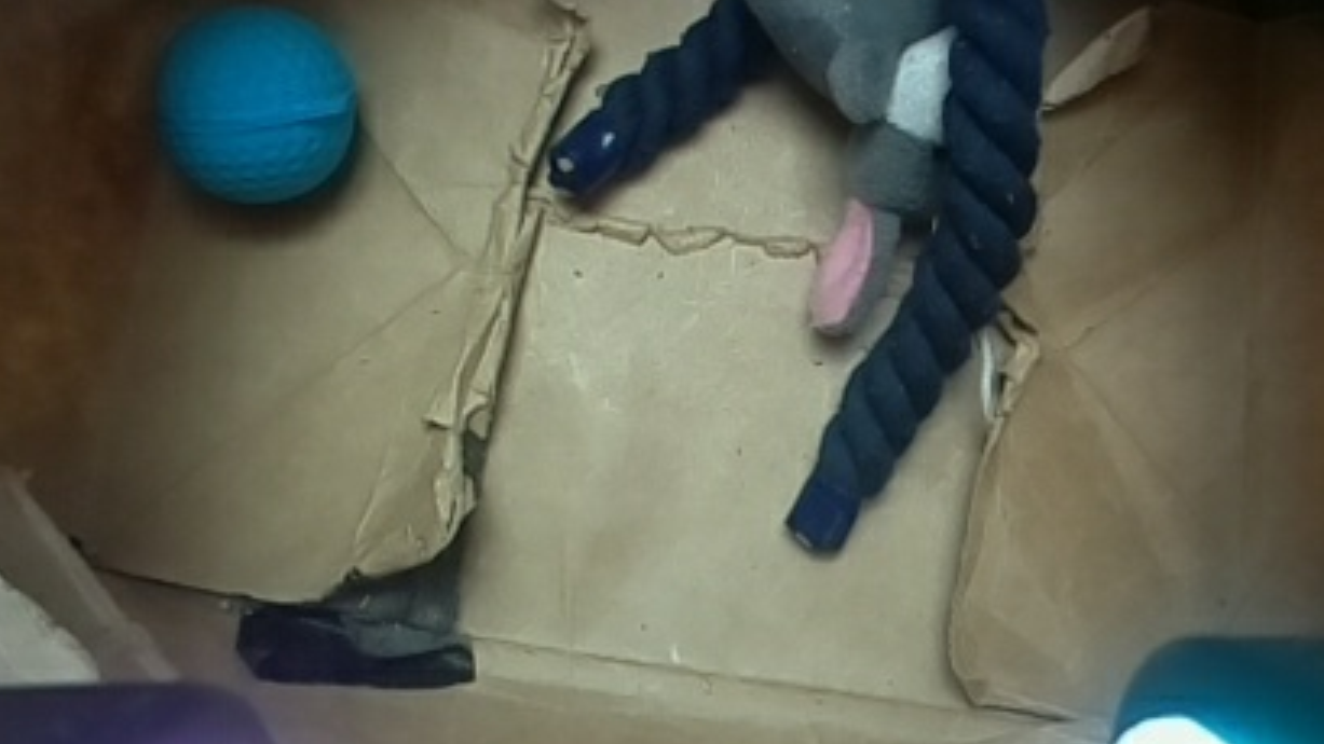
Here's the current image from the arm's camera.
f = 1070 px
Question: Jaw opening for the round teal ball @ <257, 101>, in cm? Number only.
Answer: 3.9

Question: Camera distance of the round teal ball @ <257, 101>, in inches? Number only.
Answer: 8.2

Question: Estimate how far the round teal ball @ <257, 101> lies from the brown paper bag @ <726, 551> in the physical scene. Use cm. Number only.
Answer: 13.1

